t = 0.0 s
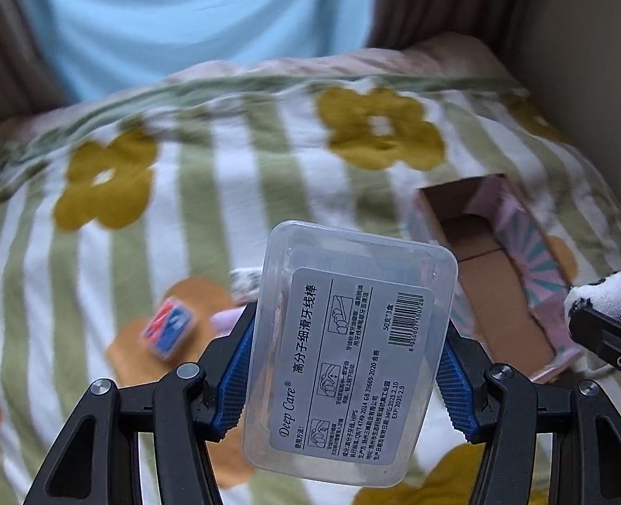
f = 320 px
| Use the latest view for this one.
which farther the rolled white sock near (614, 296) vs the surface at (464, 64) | surface at (464, 64) |
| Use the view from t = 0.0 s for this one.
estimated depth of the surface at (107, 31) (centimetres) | 64 |
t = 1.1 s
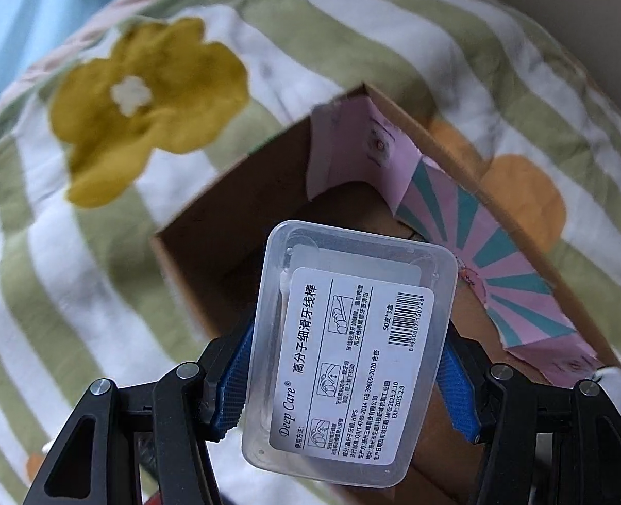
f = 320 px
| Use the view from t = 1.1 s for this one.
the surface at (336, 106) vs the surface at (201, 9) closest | surface at (336, 106) |
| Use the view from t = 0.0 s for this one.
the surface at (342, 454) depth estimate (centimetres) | 8 |
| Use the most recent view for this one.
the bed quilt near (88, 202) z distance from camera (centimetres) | 24 |
